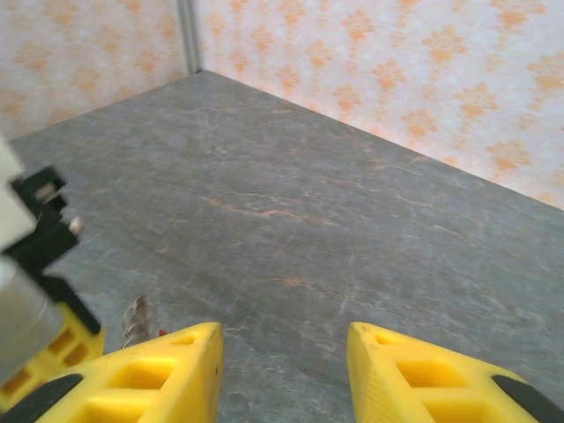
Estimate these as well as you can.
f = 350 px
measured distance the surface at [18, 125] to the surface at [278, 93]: 50 cm
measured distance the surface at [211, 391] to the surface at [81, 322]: 11 cm
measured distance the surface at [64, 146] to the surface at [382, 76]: 54 cm
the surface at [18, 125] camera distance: 64 cm
